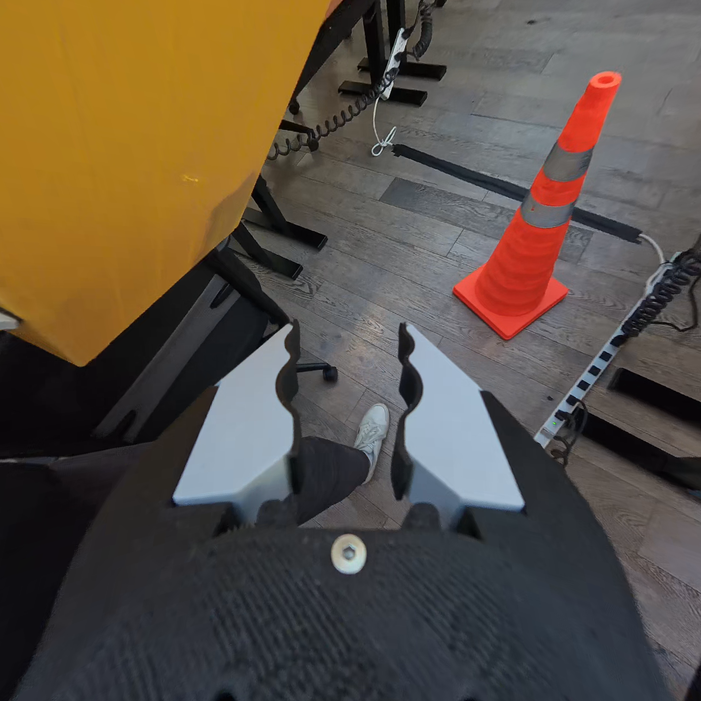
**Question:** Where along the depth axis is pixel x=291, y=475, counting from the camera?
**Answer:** around 72 mm

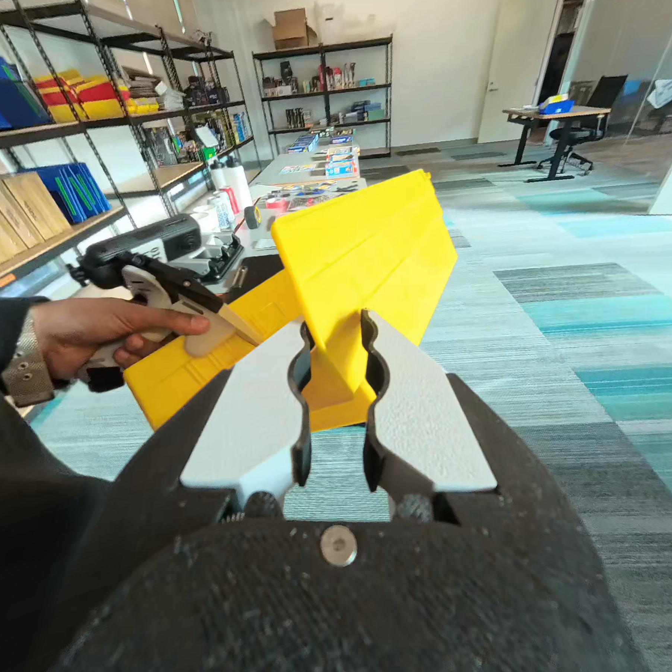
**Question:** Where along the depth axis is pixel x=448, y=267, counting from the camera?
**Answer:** around 294 mm

